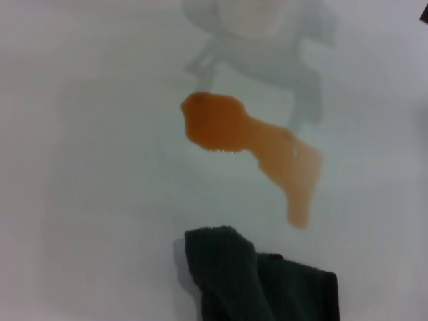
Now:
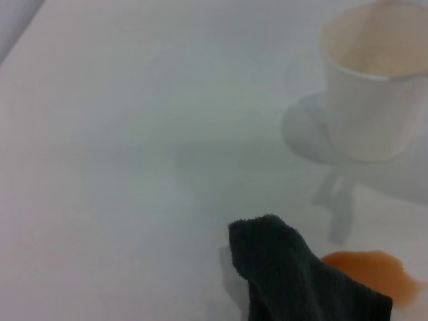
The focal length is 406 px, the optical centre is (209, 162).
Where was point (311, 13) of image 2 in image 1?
out of view
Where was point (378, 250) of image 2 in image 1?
[230, 98]
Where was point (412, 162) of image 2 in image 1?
[271, 48]
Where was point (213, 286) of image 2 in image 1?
[99, 99]
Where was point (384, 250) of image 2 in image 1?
[235, 98]
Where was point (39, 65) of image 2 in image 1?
out of view
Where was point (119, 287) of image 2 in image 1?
[14, 85]
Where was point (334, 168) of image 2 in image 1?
[214, 39]
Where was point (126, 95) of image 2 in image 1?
out of view
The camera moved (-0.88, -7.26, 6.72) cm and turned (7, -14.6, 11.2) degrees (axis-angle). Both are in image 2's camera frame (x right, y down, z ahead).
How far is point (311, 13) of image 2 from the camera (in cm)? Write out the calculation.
Match in image 1: out of view, so can't triangulate
Depth ~ 38.8 cm
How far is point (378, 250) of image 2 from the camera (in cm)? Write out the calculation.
Match in image 1: (230, 98)
Lens distortion: small
Without the rotation = (230, 98) rotated by (-7, 14.6, -11.2) degrees = (327, 133)
Parallax in y = 133 - 250 = -117 px
Pixels from centre = 133 - 162 = -29 px
Depth = (focal length * move down - pixels from centre * move ahead) / parallax = (406 * (-7.26) - (-29) * 6.72) / (-117) = (-2947.56 - (-194.88)) / (-117) = -2752.68 / (-117) = 23.5 cm
